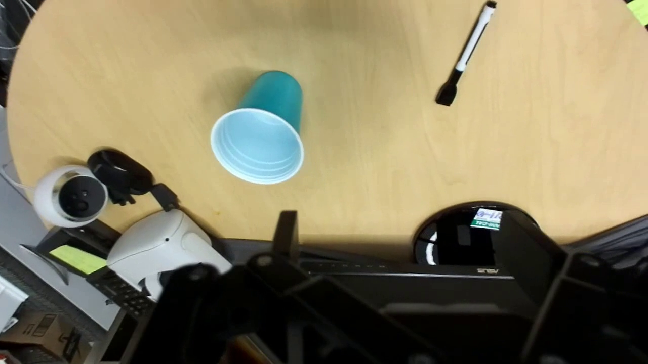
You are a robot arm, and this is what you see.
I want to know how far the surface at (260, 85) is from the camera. 41 cm
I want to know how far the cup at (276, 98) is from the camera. 39 cm
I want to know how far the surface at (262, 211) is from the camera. 63 cm
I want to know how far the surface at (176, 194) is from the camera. 62 cm
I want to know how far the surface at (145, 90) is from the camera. 50 cm
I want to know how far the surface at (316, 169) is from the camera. 55 cm
